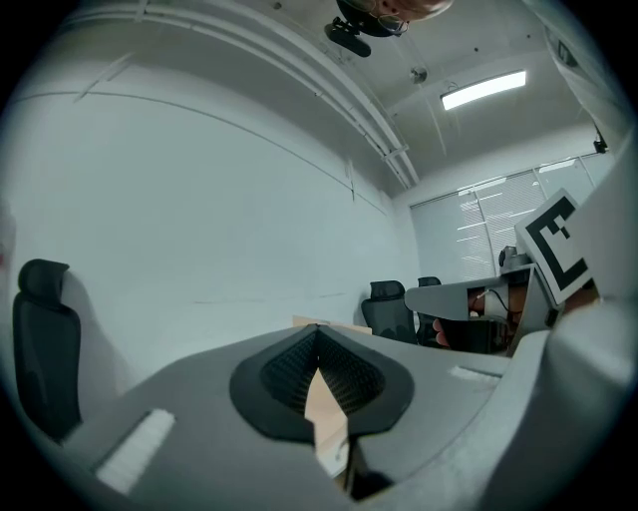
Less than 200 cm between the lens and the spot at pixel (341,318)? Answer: Yes
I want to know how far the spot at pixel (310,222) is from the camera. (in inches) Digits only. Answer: 42.4
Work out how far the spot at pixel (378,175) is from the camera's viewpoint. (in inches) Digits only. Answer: 94.0
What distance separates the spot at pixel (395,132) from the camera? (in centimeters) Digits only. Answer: 179.1
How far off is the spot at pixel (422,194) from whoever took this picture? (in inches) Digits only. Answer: 87.1
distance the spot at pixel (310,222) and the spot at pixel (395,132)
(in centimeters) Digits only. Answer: 216.1
